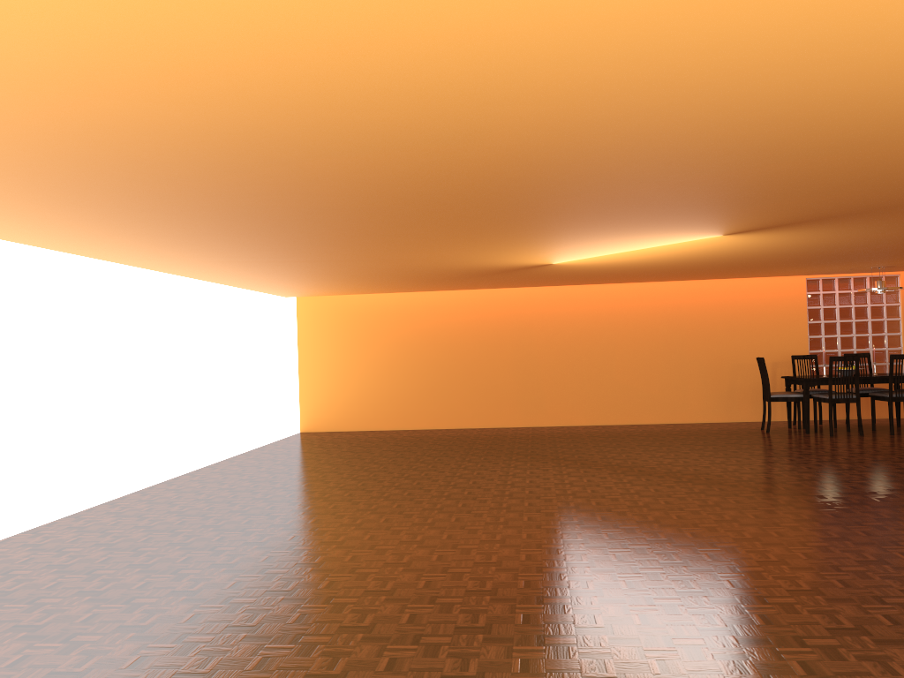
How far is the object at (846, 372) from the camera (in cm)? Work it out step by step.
Opposite edges: (828, 371), (867, 372)
True span ≈ 41.8 cm
Apparent span = √((867 - 828)² + (372 - 371)²) = 39 px
Focal length ≈ 780 px
Depth = focal length · true span / apparent span = 780 · 41.8 / 39 = 836.0 cm
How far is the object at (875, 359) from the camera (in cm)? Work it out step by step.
Opposite edges: (875, 348), (875, 374)
True span ≈ 27.9 cm
Apparent span = 374 - 348 = 26 px
Depth = focal length · true span / apparent span = 780 · 27.9 / 26 = 837.0 cm
